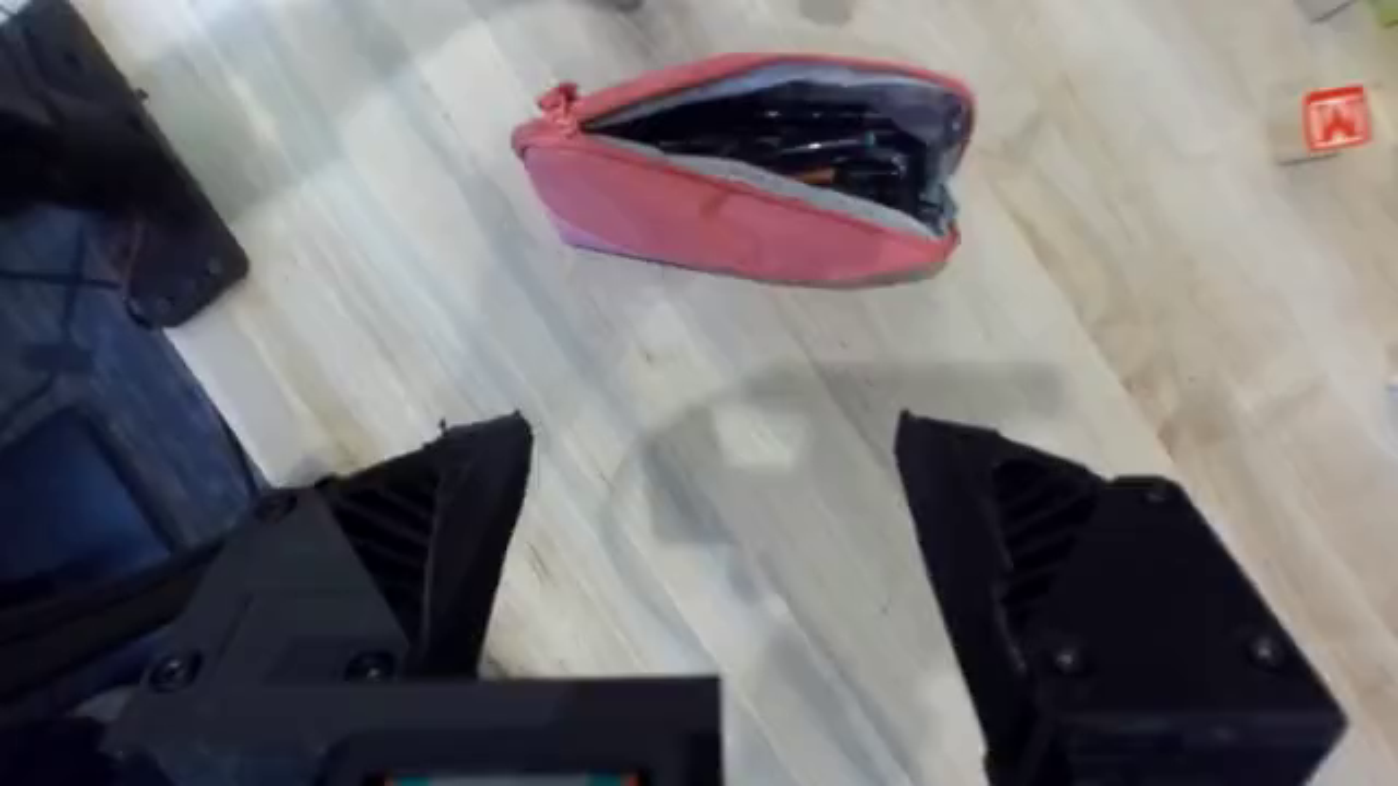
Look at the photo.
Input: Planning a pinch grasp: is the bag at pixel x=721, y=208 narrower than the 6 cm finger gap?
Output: No.
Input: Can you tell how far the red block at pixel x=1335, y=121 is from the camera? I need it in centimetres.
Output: 39.7 cm.
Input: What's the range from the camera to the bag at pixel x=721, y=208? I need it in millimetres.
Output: 381 mm.
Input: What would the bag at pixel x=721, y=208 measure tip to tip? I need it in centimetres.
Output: 21.9 cm.
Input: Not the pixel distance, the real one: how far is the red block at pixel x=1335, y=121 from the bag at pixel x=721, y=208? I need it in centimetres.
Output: 31.0 cm.
